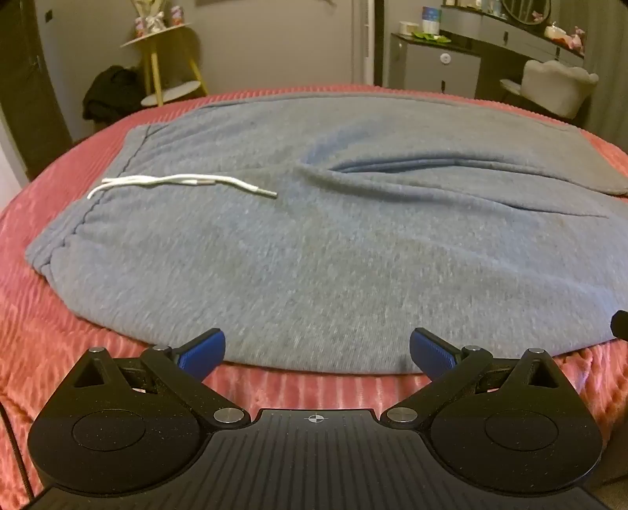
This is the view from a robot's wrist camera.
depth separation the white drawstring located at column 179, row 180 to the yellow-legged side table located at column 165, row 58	3.5 ft
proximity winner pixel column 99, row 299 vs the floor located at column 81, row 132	Pixel column 99, row 299
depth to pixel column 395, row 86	4.3 ft
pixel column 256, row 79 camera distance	5.2 ft
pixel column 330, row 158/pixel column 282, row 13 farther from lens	Pixel column 282, row 13
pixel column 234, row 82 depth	5.2 ft
